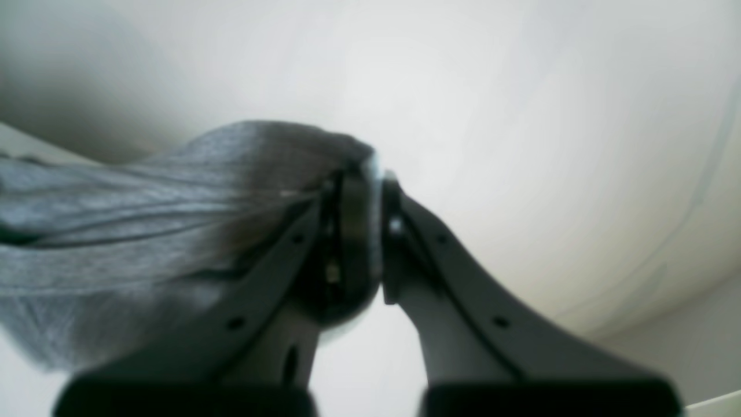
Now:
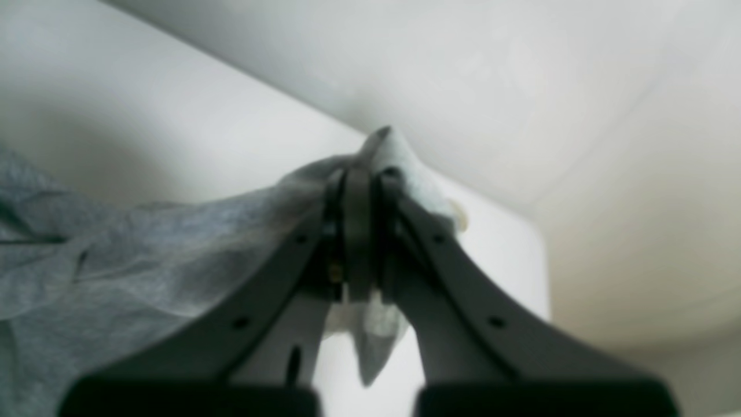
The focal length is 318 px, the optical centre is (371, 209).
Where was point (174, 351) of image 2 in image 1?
on the gripper
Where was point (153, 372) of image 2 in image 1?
on the gripper
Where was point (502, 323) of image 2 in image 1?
on the gripper
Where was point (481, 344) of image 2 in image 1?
on the gripper
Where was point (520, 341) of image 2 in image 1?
on the gripper
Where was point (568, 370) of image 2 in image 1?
on the gripper
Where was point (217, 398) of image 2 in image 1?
on the gripper
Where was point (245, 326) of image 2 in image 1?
on the gripper
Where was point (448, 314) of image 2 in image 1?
on the gripper
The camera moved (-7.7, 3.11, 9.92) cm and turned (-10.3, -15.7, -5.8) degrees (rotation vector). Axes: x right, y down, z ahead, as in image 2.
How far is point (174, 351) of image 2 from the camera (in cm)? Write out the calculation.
Match in image 1: it moves with the camera, so can't triangulate
Depth by eye ≈ 5.1 cm
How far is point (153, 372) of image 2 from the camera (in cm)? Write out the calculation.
Match in image 1: it moves with the camera, so can't triangulate
Depth by eye ≈ 4.7 cm
